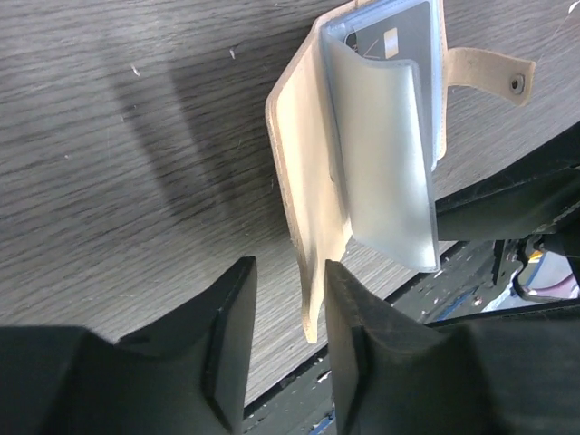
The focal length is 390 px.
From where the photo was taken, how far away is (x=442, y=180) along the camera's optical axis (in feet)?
0.854

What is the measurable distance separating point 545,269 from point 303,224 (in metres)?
0.469

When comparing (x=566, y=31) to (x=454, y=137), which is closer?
(x=454, y=137)

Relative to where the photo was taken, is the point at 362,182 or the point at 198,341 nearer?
the point at 198,341

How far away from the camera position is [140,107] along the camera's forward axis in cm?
12.4

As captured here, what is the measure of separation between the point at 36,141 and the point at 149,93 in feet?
0.115

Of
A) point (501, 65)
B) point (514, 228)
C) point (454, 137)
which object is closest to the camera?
point (514, 228)

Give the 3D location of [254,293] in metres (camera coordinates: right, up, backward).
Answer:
(-0.012, -0.025, -0.131)

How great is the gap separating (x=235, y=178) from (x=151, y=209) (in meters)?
0.034

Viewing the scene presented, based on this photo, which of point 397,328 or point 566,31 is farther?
point 566,31

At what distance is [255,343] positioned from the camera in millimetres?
196

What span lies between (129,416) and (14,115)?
98mm

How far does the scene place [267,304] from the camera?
193mm

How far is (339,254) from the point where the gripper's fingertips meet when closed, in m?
0.029

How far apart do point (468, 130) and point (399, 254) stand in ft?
0.486

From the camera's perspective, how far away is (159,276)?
149 millimetres

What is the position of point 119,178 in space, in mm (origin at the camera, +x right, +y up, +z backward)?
(-55, 12, -127)

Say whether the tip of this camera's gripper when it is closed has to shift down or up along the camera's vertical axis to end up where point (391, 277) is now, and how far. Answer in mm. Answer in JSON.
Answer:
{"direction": "down", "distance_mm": 22}

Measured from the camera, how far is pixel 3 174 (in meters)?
0.107

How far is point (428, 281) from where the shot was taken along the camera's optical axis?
298 mm

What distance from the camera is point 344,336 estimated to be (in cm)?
7.5

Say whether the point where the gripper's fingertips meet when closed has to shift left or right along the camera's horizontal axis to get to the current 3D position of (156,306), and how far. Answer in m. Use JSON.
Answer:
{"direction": "left", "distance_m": 0.051}

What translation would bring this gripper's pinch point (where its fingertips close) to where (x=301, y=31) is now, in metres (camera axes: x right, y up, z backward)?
(0.006, 0.091, -0.002)

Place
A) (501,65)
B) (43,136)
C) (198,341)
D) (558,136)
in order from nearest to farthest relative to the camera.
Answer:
1. (198,341)
2. (43,136)
3. (558,136)
4. (501,65)

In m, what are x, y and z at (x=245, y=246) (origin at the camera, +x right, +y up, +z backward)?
(-0.019, -0.012, -0.170)

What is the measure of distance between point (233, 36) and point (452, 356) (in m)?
0.130

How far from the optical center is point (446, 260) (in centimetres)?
30.7
